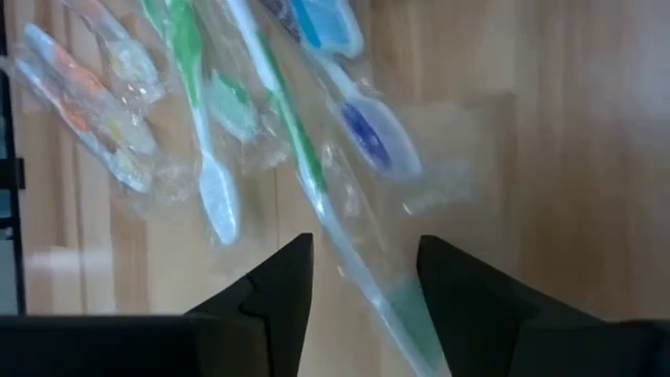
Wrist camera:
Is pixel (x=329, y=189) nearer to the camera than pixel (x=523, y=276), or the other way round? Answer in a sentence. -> Comparing pixel (x=523, y=276) and pixel (x=329, y=189), the smaller distance from the camera belongs to pixel (x=523, y=276).
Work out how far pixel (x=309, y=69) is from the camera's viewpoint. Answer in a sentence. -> The z-distance from the camera to pixel (x=309, y=69) is 11 cm.
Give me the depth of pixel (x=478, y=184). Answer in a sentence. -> Measured from the camera, pixel (x=478, y=184) is 9 cm away.
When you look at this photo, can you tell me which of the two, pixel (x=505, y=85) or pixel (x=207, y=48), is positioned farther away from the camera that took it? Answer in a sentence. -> In terms of distance to the camera, between pixel (x=505, y=85) and pixel (x=207, y=48) the larger belongs to pixel (x=207, y=48).
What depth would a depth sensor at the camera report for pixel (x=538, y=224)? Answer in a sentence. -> The camera sees pixel (x=538, y=224) at a depth of 8 cm.
